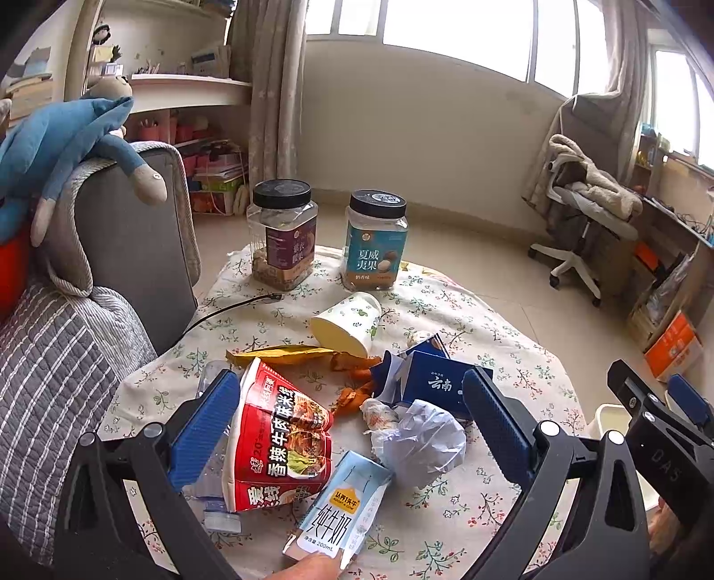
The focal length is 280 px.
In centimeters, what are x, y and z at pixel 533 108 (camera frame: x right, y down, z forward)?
(109.0, -111.9, 107.8)

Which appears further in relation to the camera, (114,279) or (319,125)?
(319,125)

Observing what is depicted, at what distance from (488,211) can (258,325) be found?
5.358 feet

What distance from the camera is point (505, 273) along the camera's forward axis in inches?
48.04

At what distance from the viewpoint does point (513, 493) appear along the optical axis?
0.210 meters

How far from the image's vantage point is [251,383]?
0.216 meters

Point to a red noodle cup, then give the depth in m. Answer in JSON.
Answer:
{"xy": [279, 440], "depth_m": 0.191}

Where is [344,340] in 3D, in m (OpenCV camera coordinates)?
(-0.008, 0.055, 0.339)

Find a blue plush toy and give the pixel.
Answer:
[58, 143]

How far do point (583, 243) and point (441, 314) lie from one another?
1.452 meters

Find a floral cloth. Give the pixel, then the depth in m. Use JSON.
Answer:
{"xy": [451, 308], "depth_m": 0.475}

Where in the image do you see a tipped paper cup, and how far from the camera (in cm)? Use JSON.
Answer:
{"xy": [350, 324], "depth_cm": 34.3}

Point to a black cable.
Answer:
[232,308]

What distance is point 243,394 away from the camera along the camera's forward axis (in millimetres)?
200

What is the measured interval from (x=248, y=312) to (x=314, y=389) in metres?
0.169

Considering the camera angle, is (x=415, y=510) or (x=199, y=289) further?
(x=199, y=289)

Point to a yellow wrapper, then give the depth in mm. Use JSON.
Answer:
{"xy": [281, 355], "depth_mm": 288}

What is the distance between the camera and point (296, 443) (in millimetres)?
200

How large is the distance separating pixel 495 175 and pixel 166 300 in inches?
67.90

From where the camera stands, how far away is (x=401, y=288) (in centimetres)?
50.6

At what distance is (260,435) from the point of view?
0.184 meters

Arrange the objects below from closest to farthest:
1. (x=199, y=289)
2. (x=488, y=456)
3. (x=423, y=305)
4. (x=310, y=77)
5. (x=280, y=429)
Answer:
(x=280, y=429) < (x=488, y=456) < (x=423, y=305) < (x=199, y=289) < (x=310, y=77)

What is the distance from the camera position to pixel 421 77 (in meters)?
1.125
